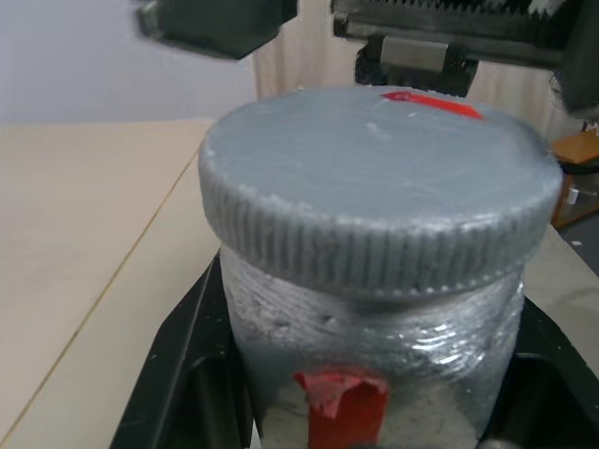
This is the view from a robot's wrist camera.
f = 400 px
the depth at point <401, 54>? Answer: Estimated at 10.5cm.
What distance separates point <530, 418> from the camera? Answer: The depth is 6.2cm.
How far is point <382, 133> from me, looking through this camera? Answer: Roughly 6.0cm.
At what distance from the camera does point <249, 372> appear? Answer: Point <249, 372> sits about 6.3cm away.
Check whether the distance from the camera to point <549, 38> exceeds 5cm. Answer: Yep.
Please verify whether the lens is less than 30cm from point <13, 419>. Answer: Yep.
